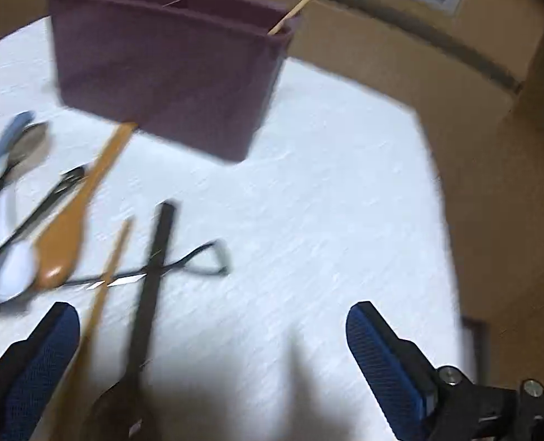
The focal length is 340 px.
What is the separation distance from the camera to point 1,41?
300 mm

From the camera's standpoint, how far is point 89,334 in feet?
0.459

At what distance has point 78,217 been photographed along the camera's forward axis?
173 mm

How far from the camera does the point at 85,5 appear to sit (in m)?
0.170

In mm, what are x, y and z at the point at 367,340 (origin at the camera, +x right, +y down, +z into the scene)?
(30, 36, 97)

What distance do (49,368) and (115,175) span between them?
0.162 metres

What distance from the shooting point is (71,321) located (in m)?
0.092

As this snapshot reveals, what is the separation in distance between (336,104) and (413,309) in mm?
247

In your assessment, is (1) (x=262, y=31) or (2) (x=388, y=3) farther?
(2) (x=388, y=3)

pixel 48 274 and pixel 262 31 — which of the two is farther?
pixel 262 31

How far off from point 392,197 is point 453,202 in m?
0.335

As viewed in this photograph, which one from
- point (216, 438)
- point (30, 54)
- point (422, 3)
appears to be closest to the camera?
point (216, 438)

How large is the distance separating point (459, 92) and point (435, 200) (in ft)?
0.722

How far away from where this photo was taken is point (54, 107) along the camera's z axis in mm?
239

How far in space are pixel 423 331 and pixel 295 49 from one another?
37.3cm

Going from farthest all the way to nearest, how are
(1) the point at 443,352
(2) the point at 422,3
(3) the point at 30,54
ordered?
(2) the point at 422,3 → (3) the point at 30,54 → (1) the point at 443,352

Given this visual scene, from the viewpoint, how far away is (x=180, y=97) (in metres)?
0.214

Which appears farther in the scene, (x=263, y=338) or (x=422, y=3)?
(x=422, y=3)

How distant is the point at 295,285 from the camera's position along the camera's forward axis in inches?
7.70

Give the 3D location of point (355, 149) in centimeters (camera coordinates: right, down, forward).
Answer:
(8.0, -6.6, 31.2)

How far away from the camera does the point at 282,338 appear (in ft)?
0.562

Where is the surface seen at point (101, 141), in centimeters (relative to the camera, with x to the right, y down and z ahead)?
(-12.6, -5.9, 22.8)

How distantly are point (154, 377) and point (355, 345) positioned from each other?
9.2 centimetres
